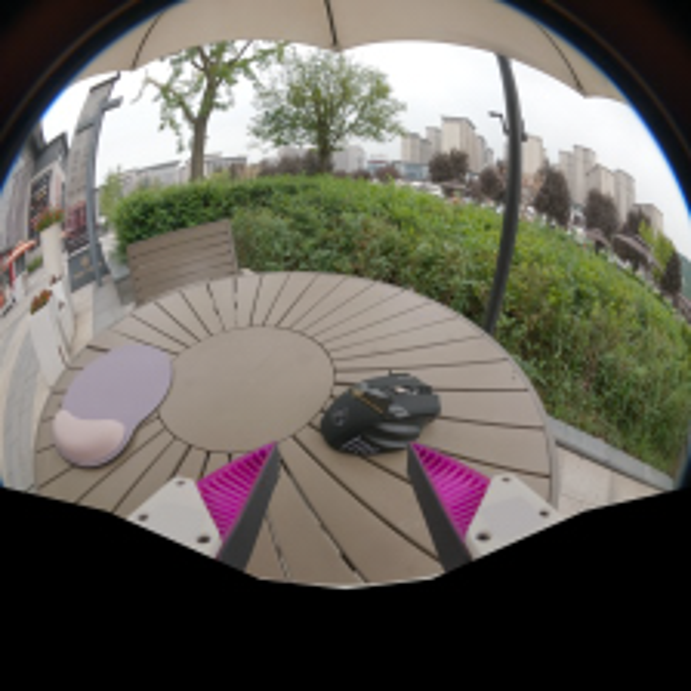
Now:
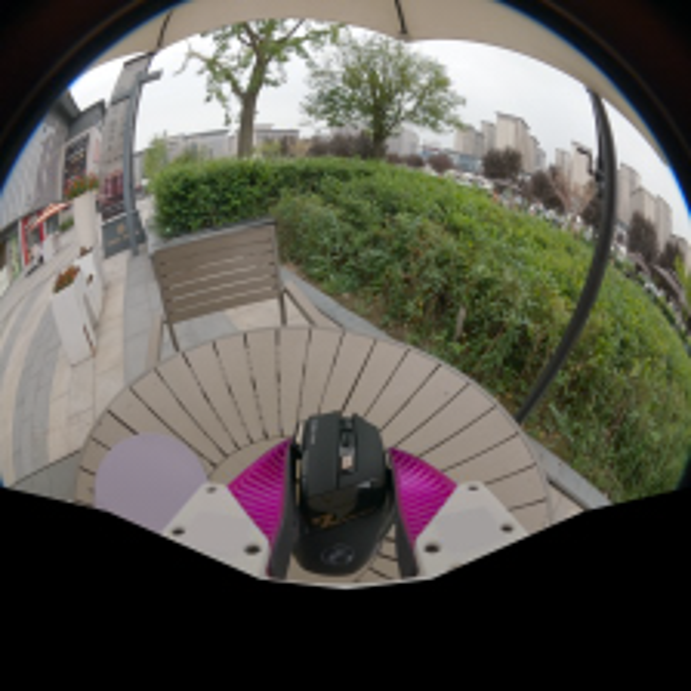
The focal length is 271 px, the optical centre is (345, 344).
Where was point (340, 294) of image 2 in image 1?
hidden
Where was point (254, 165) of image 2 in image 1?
[207, 186]
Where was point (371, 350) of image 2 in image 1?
[315, 280]
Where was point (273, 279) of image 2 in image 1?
[231, 267]
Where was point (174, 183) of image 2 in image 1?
[134, 208]
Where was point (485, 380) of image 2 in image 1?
hidden
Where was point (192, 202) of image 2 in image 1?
[151, 226]
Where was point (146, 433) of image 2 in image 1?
[120, 348]
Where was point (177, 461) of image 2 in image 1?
[145, 357]
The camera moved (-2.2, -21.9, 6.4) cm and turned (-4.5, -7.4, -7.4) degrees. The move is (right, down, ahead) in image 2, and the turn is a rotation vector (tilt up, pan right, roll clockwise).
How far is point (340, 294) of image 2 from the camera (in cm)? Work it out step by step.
In image 1: hidden, so can't triangulate
Estimated depth ≈ 230.4 cm
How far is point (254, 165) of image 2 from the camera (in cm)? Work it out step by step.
In image 1: (207, 186)
Lens distortion: too large to triangulate
Estimated depth ≈ 267.9 cm
